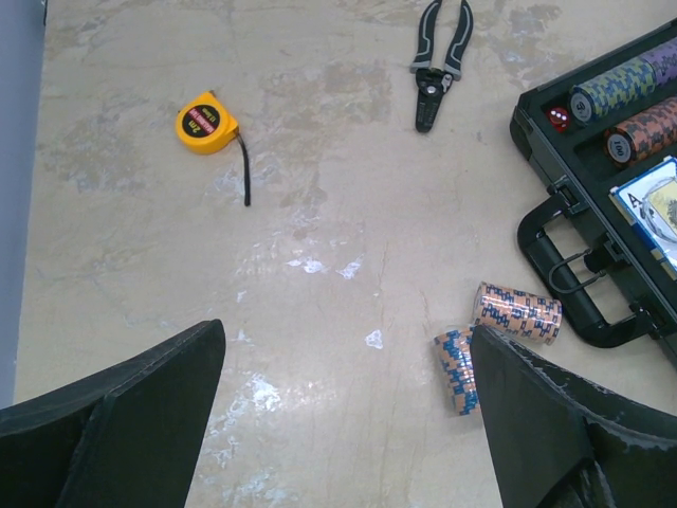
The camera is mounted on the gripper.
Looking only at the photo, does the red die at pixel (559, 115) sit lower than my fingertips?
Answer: no
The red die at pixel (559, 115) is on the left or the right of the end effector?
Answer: right
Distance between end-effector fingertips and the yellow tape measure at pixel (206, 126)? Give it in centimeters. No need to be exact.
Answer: 39 cm
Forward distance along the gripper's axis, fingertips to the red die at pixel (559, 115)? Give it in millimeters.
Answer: 301 mm
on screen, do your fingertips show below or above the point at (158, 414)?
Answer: above
